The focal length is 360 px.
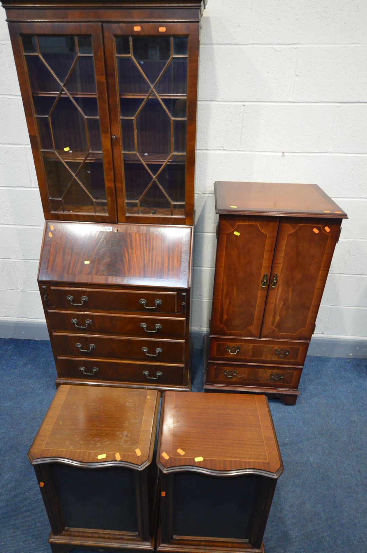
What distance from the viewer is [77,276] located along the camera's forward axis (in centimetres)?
196

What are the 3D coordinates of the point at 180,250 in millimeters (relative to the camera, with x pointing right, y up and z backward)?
(-15, 138, -1959)

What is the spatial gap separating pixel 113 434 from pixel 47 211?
1246 mm

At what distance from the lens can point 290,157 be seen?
2.14 m

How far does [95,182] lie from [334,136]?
4.46 feet

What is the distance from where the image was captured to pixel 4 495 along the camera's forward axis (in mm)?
1768

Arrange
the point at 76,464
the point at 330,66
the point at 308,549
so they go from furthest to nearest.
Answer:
the point at 330,66 → the point at 308,549 → the point at 76,464

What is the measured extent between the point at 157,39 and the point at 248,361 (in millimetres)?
1753

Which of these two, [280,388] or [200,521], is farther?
[280,388]

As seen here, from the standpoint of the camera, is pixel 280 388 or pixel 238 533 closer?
pixel 238 533

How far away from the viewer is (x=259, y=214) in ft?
5.74

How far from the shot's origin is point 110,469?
4.43 ft

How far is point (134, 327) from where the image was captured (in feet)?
6.82

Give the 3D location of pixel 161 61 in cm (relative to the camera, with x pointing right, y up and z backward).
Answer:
(-10, 98, -166)

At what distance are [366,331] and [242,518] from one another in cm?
173

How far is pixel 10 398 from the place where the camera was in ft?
7.53

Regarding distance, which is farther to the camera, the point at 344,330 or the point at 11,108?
the point at 344,330

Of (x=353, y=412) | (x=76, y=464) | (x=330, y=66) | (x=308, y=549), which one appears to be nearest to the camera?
(x=76, y=464)

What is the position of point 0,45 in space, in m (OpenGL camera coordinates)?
(-0.99, 1.24, -1.94)

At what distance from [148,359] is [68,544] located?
96 centimetres

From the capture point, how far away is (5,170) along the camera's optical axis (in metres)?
2.26

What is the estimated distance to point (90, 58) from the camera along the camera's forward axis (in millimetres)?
1668

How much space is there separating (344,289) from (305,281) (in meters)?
0.71
